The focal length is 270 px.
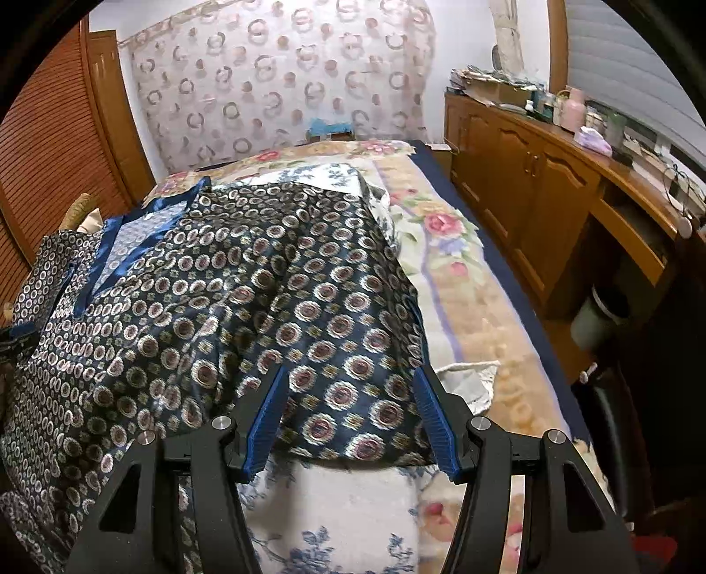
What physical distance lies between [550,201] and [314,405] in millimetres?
1106

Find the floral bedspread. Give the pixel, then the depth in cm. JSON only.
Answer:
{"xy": [468, 309], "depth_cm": 46.6}

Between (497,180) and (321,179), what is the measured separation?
4.086 ft

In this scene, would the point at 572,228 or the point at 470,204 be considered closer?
the point at 572,228

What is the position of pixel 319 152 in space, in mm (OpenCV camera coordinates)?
(-164, -654, 1115)

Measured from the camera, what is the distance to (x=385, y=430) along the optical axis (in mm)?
117

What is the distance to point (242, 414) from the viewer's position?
3.08 inches

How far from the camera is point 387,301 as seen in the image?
0.577ft

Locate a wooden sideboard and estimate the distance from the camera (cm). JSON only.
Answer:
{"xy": [552, 186], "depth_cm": 77.8}

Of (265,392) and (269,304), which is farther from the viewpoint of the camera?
(269,304)

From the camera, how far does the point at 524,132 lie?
84.3 cm

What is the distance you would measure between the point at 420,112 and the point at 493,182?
810 millimetres

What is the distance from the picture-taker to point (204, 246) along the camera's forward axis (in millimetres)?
201

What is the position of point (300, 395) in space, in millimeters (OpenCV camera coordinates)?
(-28, 50, 133)

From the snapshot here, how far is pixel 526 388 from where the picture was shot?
347 millimetres

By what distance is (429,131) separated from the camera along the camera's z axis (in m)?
1.677

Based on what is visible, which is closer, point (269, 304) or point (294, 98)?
point (269, 304)

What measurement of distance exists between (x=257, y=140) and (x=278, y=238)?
1936 mm

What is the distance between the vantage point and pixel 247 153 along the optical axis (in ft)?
5.674

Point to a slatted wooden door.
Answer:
(49,146)
